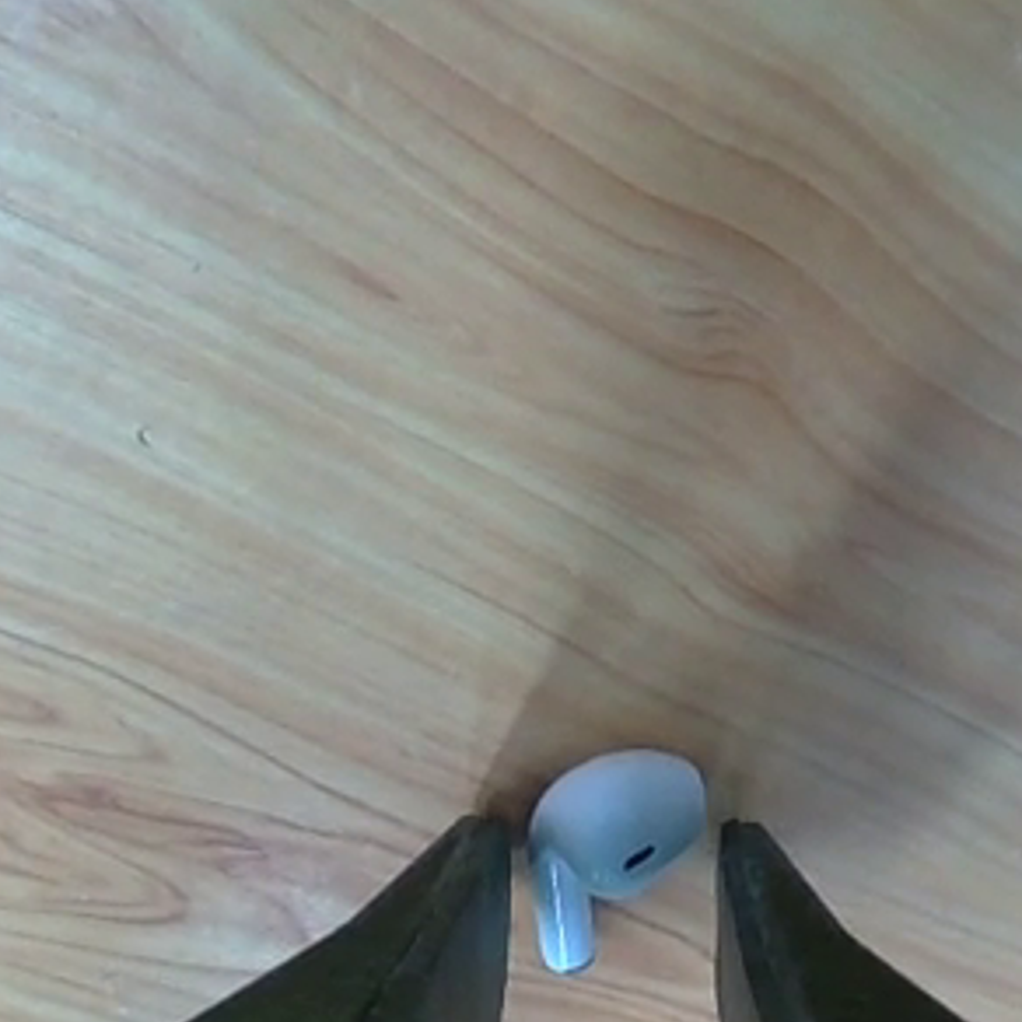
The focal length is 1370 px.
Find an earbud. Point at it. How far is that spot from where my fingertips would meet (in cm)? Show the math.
Where the fingertips would meet: at (609, 856), depth ≈ 14.9 cm
Earbud: at (621, 817), depth ≈ 14.3 cm
Forward = object depth - fingertip depth = 14.3 - 14.9 = -0.6 cm
Right of the fingertips ≈ 0.1 cm
Down from the fingertips ≈ -0.5 cm
Straight-line distance = √(forward² + right² + down²) = √((-0.6)² + 0.1² + (-0.5)²) = 0.8 cm
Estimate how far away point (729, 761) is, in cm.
14.6
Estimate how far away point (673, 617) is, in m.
0.135
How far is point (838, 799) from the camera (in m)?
0.149
